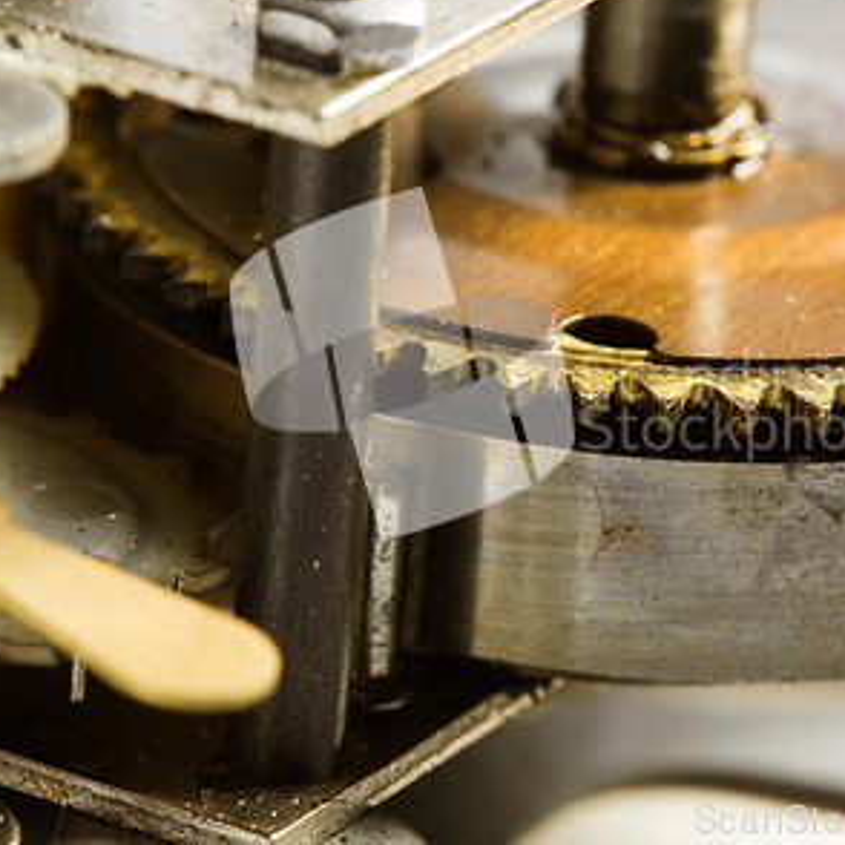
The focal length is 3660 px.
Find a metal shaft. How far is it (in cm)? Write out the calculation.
Pixel: (311, 498)
Edge pixels: (288, 780), (334, 148)
Span in the image = √((334 − 288)² + (780 − 148)²) = 634 px
Actual span ≈ 1.9 cm
Depth = focal length × actual span ÷ span in the image = 3660 × 1.9 ÷ 634 = 11.0 cm
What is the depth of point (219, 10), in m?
0.108
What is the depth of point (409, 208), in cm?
12.8
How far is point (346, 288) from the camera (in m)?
0.107
